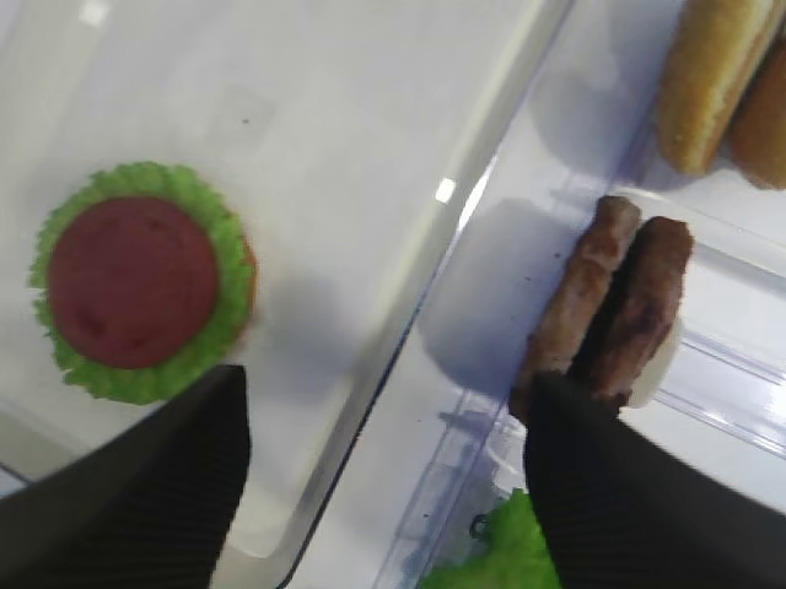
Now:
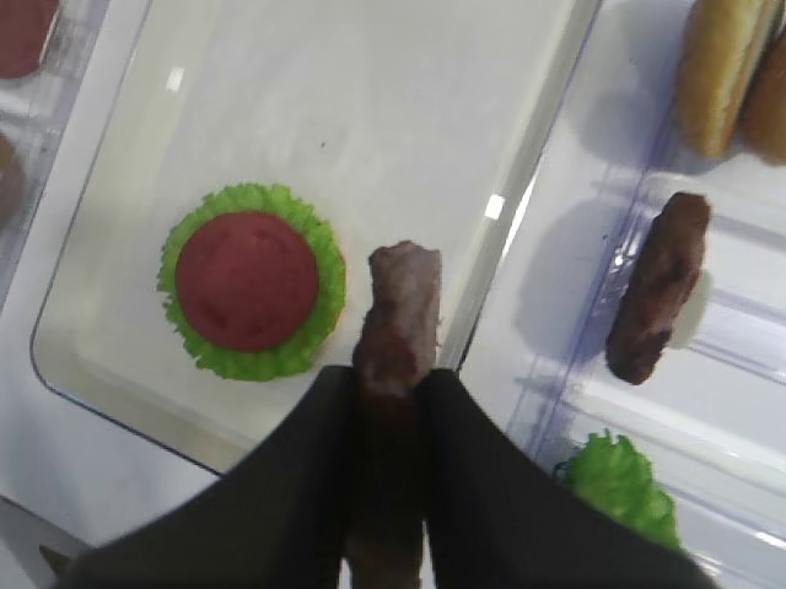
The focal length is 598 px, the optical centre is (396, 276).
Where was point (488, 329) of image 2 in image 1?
[419, 355]
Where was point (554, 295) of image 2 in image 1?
[498, 321]
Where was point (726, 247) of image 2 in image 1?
[697, 278]
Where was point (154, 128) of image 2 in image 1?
[43, 88]
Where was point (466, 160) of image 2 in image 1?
[407, 153]
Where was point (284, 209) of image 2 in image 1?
[186, 196]
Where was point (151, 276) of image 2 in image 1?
[30, 265]
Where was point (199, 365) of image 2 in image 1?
[68, 380]
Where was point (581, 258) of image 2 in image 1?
[532, 279]
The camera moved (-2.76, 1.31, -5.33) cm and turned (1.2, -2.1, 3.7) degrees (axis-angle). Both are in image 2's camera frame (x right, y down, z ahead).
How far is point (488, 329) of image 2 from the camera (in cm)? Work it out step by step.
In image 1: (419, 355)
Lens distortion: small
Without the rotation = (419, 355) rotated by (-1.2, 2.1, -3.7) degrees = (447, 366)
Parallax in x = 447 - 488 = -41 px
Pixels from centre = 447 - 396 = 51 px
Depth = (focal length × move right - pixels from centre × move ahead) / parallax = (598 × (-2.76) - 51 × (-5.33)) / (-41) = (-1650.48 - (-271.83)) / (-41) = -1378.65 / (-41) = 33.6 cm
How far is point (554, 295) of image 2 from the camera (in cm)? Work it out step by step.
In image 1: (498, 321)
Lens distortion: small
Without the rotation = (498, 321) rotated by (-1.2, 2.1, -3.7) degrees = (524, 327)
Parallax in y = 327 - 295 = 32 px
Pixels from centre = 327 - 276 = 51 px
Depth = (focal length × move down - pixels from centre × move ahead) / parallax = (598 × 1.31 - 51 × (-5.33)) / 32 = (783.38 - (-271.83)) / 32 = 1055.21 / 32 = 33.0 cm
